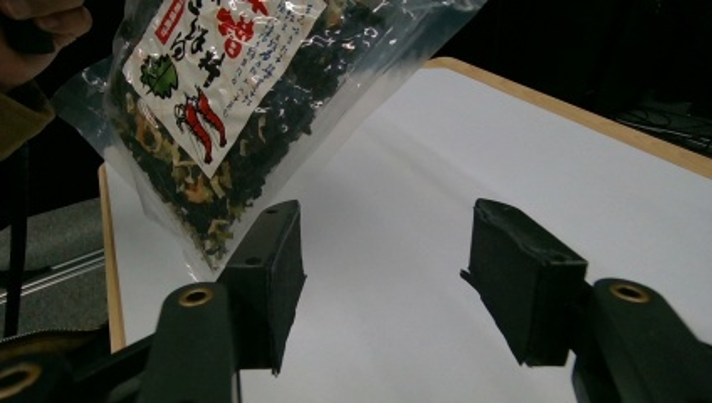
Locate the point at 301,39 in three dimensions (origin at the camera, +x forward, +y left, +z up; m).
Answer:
(0.182, 0.027, 0.081)

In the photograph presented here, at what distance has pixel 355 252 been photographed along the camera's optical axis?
303 mm

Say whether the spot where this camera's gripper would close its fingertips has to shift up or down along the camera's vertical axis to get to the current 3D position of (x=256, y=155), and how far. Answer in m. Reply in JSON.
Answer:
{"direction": "up", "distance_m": 0.031}

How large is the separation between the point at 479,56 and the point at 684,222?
1.356m

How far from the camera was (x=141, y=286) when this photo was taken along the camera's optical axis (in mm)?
291

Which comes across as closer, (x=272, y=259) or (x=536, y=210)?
(x=272, y=259)

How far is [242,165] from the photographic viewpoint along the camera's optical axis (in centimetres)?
20.0

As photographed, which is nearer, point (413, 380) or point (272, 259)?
point (272, 259)

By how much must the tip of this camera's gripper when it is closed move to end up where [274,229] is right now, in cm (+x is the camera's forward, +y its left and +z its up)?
(-2.8, 2.8, 0.0)

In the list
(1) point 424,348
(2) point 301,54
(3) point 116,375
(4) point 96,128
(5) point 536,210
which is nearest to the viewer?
(3) point 116,375

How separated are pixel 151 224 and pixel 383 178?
22.8 centimetres

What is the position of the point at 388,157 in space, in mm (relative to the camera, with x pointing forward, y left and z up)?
(402, -37, 49)

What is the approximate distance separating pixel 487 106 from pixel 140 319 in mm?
449

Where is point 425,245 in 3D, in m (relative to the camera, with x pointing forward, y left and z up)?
(0.305, -0.059, -0.037)

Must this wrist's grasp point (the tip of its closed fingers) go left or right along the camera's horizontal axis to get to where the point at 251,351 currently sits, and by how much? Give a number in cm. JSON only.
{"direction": "left", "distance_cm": 3.0}

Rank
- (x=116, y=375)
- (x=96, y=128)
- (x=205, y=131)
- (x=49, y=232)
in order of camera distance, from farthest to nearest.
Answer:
(x=49, y=232), (x=96, y=128), (x=205, y=131), (x=116, y=375)

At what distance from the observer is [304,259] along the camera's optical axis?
0.986 ft

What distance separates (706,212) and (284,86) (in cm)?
37.1

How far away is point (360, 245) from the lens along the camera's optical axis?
12.16 inches

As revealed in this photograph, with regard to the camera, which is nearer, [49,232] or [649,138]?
[649,138]

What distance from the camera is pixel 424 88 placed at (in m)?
0.532

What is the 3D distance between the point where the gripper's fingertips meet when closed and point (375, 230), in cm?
21.0

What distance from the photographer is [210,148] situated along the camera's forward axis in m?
0.208

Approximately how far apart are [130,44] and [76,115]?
0.277 ft

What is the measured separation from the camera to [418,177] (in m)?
0.376

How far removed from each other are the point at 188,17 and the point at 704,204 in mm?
437

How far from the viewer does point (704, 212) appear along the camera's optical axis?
1.036 ft
